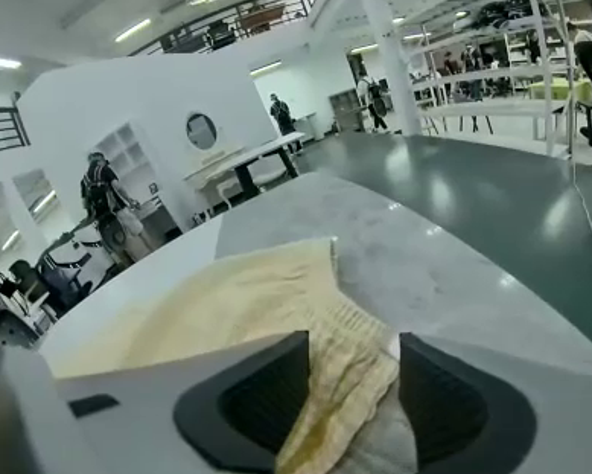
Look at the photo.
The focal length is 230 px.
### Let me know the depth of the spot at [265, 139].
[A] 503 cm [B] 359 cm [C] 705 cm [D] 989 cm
[B]

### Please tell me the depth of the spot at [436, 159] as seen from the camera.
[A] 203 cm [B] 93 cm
[A]

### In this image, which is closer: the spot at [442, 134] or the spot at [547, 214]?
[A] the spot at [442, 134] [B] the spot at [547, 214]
[B]

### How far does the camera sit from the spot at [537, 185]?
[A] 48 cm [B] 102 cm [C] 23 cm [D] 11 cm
[B]

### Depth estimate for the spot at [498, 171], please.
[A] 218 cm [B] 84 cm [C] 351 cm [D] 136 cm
[D]

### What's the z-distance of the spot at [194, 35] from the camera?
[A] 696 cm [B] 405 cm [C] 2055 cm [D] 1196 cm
[B]

